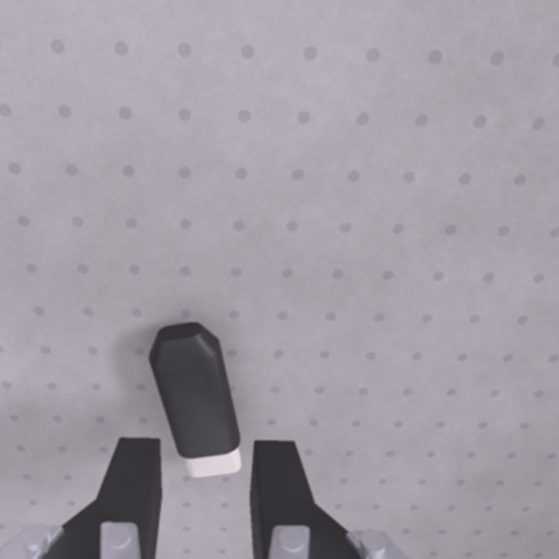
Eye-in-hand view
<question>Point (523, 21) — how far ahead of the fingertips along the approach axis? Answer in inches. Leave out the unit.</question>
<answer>1.0</answer>
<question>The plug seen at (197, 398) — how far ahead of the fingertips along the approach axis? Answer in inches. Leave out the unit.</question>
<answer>0.6</answer>
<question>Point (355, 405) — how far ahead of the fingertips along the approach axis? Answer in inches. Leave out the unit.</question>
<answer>1.1</answer>
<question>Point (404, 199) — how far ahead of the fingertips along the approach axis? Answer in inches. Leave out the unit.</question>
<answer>1.0</answer>
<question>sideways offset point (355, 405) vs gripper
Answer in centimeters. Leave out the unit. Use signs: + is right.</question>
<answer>4.3</answer>
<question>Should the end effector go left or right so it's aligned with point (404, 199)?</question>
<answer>right</answer>
